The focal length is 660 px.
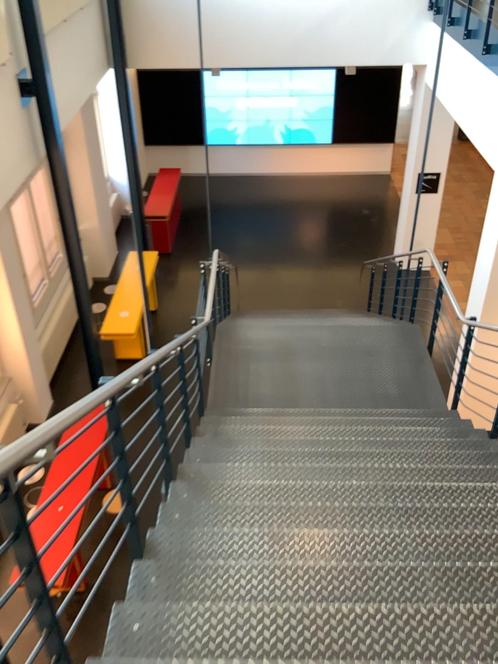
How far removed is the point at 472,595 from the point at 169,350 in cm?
223

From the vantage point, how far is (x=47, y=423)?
4.54 ft

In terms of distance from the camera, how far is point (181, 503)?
3.36 metres

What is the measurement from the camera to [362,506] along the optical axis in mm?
3272

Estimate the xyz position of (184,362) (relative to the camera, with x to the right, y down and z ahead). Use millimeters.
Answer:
(-448, 215, 4592)

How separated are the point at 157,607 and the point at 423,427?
3000 millimetres

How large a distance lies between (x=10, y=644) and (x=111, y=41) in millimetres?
2274

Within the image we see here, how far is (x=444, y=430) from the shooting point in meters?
4.76

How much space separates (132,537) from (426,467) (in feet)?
6.44

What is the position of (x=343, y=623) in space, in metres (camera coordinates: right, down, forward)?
(0.32, 0.97, 2.23)

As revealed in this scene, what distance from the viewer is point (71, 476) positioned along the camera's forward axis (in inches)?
78.1

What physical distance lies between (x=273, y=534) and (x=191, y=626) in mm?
785

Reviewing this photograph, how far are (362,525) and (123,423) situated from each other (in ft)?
3.88

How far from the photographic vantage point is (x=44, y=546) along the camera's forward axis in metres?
1.77

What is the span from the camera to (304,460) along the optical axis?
13.4 feet

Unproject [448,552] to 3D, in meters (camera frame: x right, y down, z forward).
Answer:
(0.83, 0.92, 2.78)

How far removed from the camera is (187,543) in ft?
9.35

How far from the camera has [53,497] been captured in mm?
1837
